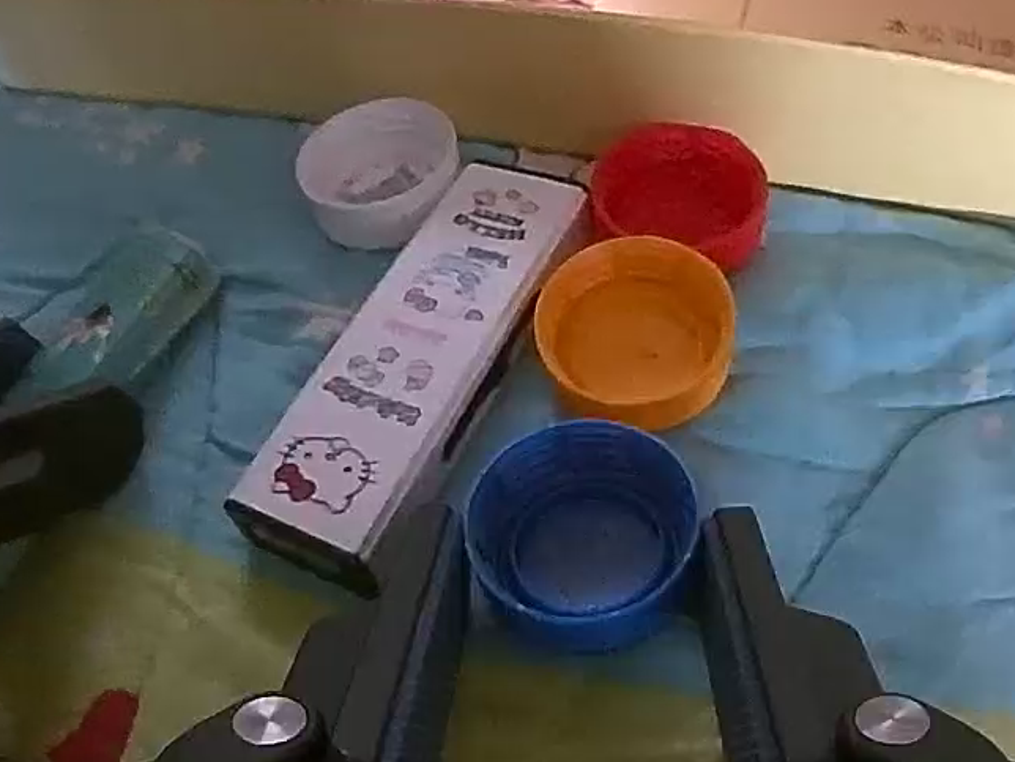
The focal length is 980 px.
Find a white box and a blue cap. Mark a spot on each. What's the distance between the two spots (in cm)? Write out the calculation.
White box: pixel (368, 437), depth ≈ 13.6 cm
Blue cap: pixel (587, 515), depth ≈ 12.6 cm
Offset in the image plane ≈ 3.3 cm
Depth offset = 13.6 - 12.6 = 1.0 cm
Total distance = sqrt(offset in the image plane^2 + depth offset^2) = sqrt(3.3^2 + 1.0^2) = 3.4 cm
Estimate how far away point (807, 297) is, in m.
0.160
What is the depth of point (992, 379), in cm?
14.6
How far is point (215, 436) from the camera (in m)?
0.149
